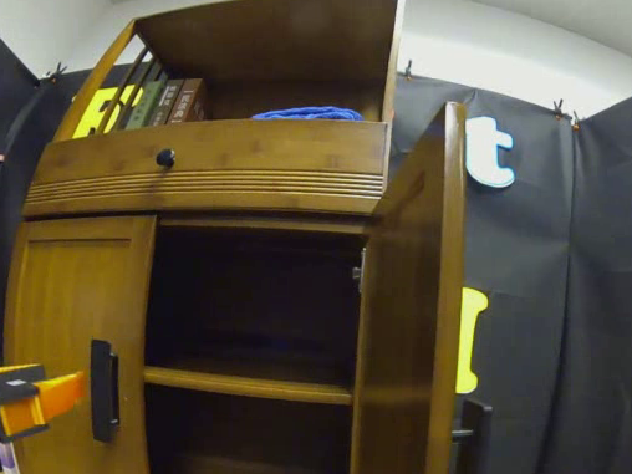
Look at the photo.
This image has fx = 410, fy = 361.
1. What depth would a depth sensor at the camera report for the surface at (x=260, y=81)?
98.5 centimetres
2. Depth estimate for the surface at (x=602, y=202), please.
92.9 centimetres
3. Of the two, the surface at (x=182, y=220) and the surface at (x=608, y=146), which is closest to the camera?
the surface at (x=182, y=220)
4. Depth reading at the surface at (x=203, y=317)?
79.5 centimetres
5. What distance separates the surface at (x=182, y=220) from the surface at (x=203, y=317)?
37.4 centimetres
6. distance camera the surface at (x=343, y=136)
49.4 centimetres
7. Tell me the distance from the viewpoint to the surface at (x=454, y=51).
139.9 centimetres
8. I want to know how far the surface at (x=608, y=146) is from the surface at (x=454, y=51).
76.5 centimetres
